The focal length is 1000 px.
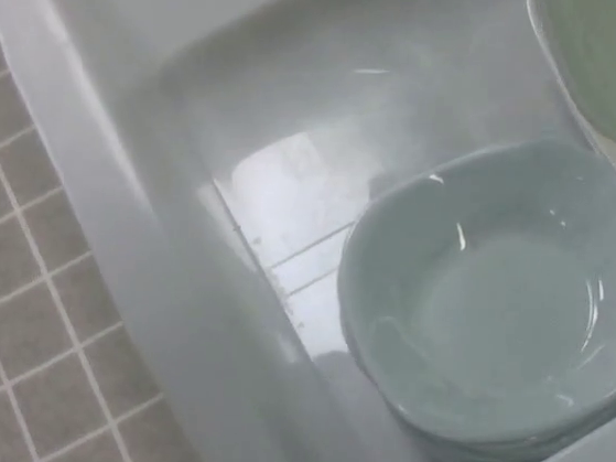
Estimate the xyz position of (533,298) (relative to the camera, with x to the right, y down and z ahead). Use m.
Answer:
(0.093, 0.027, 0.404)

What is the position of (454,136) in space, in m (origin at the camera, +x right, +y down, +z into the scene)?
(0.076, -0.050, 0.519)

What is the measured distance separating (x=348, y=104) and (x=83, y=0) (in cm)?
14.0

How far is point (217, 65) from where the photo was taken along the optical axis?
0.58 meters

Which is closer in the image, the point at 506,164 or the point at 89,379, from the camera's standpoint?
the point at 506,164

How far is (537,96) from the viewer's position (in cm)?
51.7

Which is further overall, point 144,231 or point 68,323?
point 68,323

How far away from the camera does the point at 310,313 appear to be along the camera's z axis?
492mm

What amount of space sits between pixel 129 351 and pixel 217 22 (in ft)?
0.64

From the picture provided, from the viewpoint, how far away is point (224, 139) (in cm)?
55.7

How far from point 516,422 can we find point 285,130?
24.4cm

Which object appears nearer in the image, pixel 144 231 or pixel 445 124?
pixel 144 231

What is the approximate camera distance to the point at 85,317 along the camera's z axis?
52.7 cm

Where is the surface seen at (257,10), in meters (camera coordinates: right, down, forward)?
(-0.028, -0.125, 0.590)

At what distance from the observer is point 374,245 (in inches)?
16.23

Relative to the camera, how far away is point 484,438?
1.159 ft

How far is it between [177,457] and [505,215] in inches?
7.59

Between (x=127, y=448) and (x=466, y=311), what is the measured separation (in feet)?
0.60

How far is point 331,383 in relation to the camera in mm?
470

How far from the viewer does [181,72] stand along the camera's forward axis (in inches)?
22.98

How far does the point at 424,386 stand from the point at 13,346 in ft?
0.80
